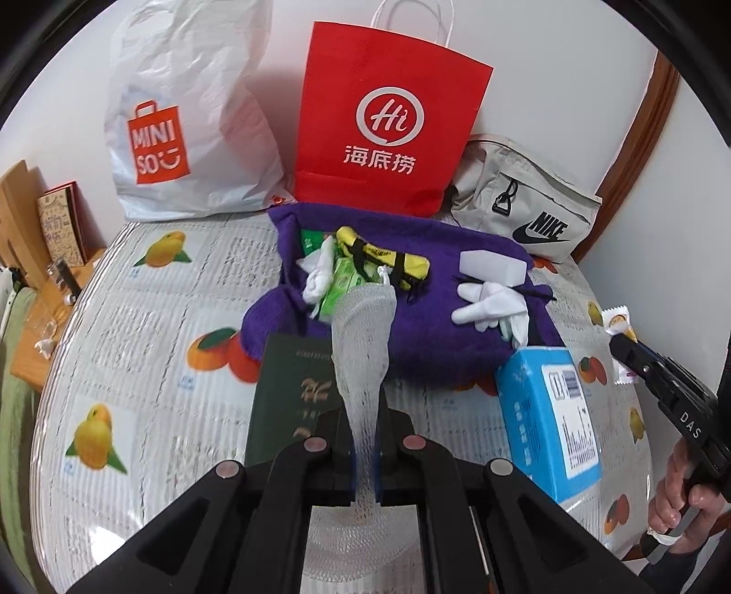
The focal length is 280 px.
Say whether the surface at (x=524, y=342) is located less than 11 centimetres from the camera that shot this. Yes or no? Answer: No
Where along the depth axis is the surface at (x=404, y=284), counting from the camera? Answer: 28.5 centimetres
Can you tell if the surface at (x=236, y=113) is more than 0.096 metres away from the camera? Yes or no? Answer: Yes
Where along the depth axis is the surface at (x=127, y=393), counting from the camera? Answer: 18.4 centimetres
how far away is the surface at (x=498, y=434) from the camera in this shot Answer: 24.6 centimetres
